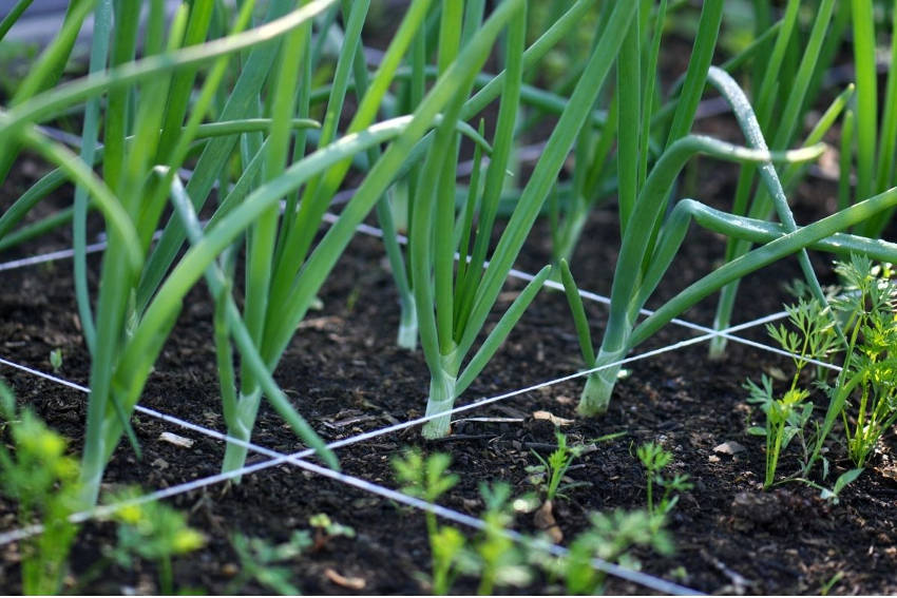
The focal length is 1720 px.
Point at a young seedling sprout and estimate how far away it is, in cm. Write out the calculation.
Pixel: (655, 477)
Endpoints: (653, 442), (662, 525)
Span in pixels = sqrt((662 - 653)^2 + (525 - 442)^2) = 83 px
Actual span: about 5.0 cm
Depth = focal length * actual span / span in pixels = 1720 * 5.0 / 83 = 103.6 cm
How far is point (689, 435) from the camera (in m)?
1.21
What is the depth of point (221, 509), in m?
1.02
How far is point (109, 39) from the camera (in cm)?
103.6
